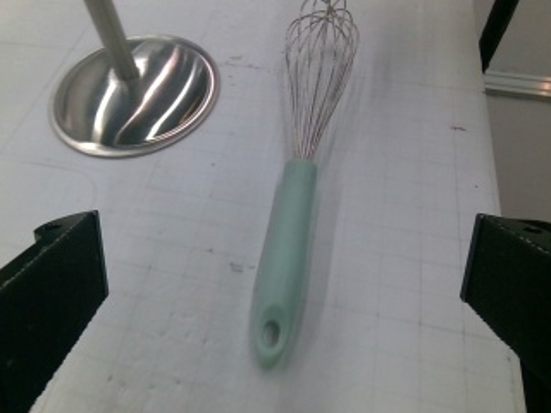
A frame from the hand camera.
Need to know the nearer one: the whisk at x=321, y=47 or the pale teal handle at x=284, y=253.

Weighing the whisk at x=321, y=47 against the pale teal handle at x=284, y=253 for camera distance, the nearer is the pale teal handle.

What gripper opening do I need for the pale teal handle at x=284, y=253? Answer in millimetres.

The pale teal handle at x=284, y=253 is approximately 28 mm in width.

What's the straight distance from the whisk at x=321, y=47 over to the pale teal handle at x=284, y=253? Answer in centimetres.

Taking depth into account, the whisk at x=321, y=47 and the pale teal handle at x=284, y=253 are 21.8 cm apart.

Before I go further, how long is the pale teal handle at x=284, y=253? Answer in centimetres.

The overall length of the pale teal handle at x=284, y=253 works out to 12.7 cm.

